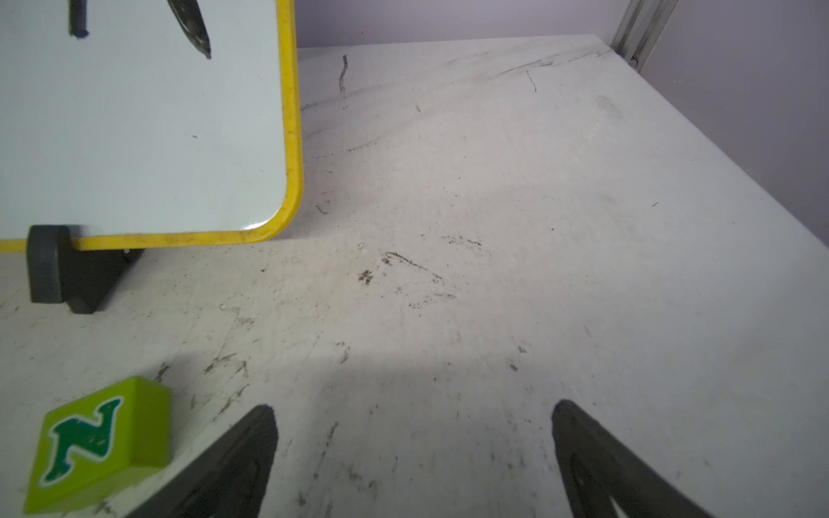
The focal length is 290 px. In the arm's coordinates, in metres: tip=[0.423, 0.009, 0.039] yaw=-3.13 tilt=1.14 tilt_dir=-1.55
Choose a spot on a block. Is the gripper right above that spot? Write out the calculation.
Block: at (105, 437)
Where the gripper would land: (411, 433)
Error right in the image ≈ -0.101 m
Error up in the image ≈ -0.006 m
Image right, in the arm's axes = (cos(yaw), sin(yaw)) = (cos(-3.13), sin(-3.13)) = (-1.000, -0.012)
Image up, in the arm's axes = (-sin(yaw), cos(yaw)) = (0.012, -1.000)
Move = error right × image right + error up × image up = -0.101 × (-1.000, -0.012) + (-0.006) × (0.012, -1.000) = (0.101, 0.007) m
New position = tip + move = (0.423, 0.009) + (0.101, 0.007) = (0.524, 0.016) m
Distance to move = √(0.101² + 0.007²) = 0.101 m
Lined up (within 0.02 m)? 0.101 ≥ 0.02, so no
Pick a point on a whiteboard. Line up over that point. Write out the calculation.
Whiteboard: at (142, 137)
Where the gripper would land: (411, 433)
Error right in the image ≈ -0.117 m
Error up in the image ≈ 0.093 m
Image right, in the arm's axes = (cos(yaw), sin(yaw)) = (cos(-3.13), sin(-3.13)) = (-1.000, -0.012)
Image up, in the arm's axes = (-sin(yaw), cos(yaw)) = (0.012, -1.000)
Move = error right × image right + error up × image up = -0.117 × (-1.000, -0.012) + 0.093 × (0.012, -1.000) = (0.118, -0.092) m
New position = tip + move = (0.423, 0.009) + (0.118, -0.092) = (0.541, -0.083) m
Distance to move = √(0.118² + (-0.092)²) = 0.150 m
Lined up already (within 0.02 m)? 0.150 ≥ 0.02, so no
